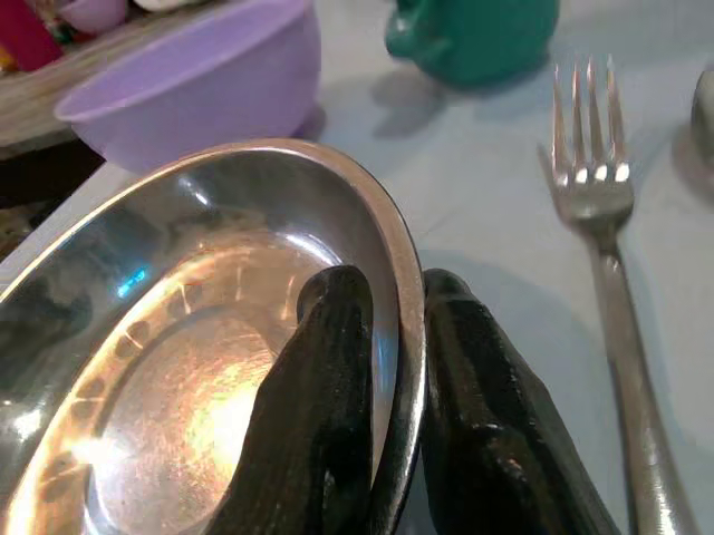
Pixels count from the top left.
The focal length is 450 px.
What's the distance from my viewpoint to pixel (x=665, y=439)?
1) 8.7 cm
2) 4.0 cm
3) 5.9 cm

1

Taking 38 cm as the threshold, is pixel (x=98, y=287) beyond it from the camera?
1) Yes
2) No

2

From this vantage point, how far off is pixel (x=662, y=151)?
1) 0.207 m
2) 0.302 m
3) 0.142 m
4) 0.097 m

3

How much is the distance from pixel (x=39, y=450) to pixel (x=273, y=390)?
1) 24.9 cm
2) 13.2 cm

2

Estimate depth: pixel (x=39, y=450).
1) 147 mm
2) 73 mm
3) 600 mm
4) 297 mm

1

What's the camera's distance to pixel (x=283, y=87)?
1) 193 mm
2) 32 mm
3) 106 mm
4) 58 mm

1

